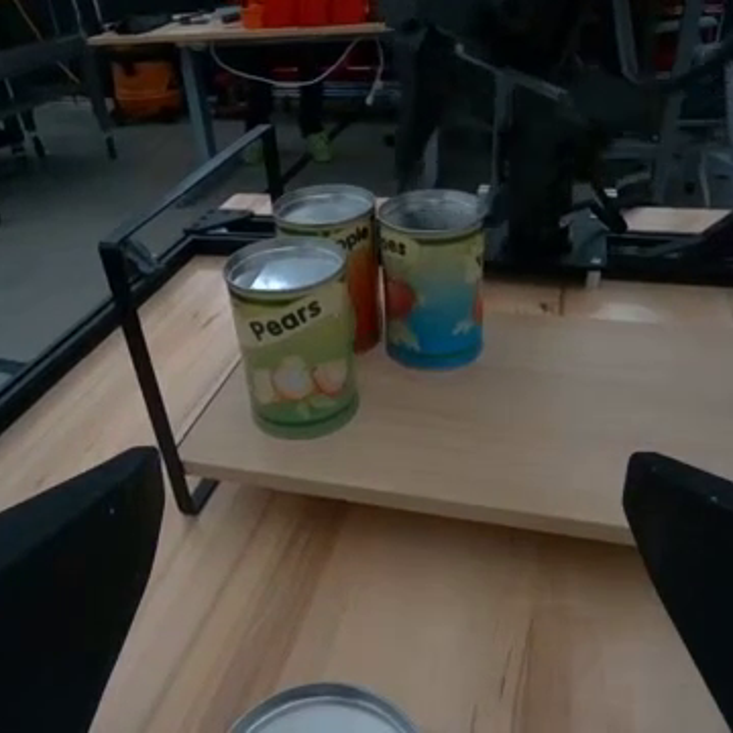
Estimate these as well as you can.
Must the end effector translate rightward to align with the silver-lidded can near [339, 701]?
No
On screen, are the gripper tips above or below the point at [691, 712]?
Above
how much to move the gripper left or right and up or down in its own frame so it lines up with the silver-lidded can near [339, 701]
Left 1.4 cm, down 11.1 cm
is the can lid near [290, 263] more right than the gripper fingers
No
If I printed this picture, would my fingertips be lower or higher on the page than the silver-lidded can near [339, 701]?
Higher
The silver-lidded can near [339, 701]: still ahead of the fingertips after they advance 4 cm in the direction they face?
Yes
